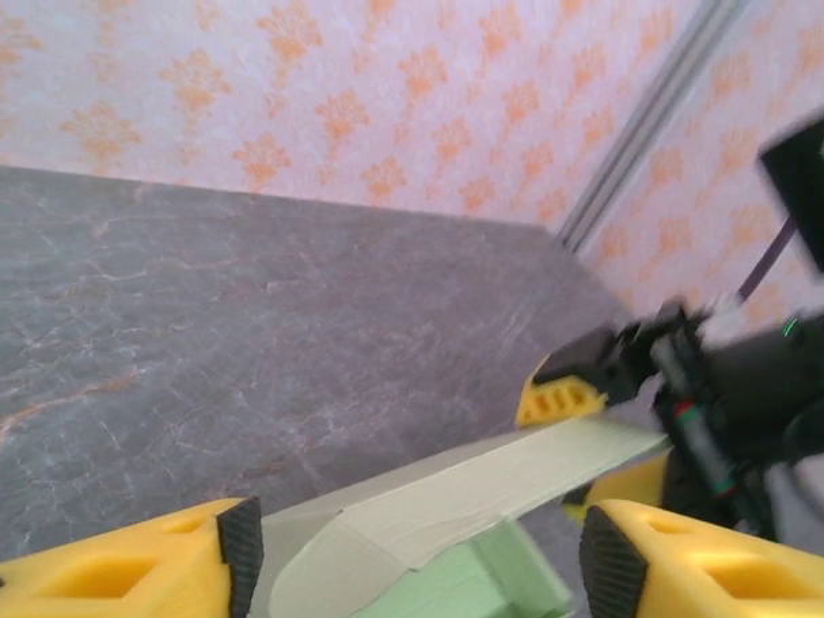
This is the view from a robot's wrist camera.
How long is a straight line from the fingertips to the box at [451, 530]? Report lengths in cm. Answer: 8.2 cm
